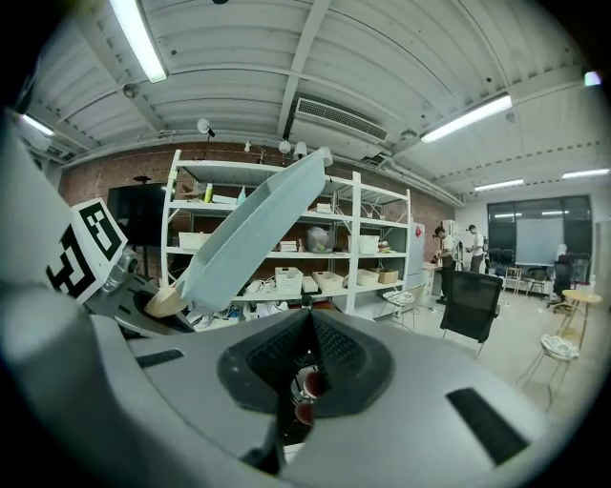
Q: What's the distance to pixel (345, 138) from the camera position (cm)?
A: 173.4 cm.
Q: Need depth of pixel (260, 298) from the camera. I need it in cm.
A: 130.7 cm.
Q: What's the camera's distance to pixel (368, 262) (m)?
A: 2.454 m.
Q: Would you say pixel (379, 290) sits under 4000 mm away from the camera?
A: Yes.
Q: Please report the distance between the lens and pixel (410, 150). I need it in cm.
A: 188.8 cm.
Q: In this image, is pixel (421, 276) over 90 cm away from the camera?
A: Yes.
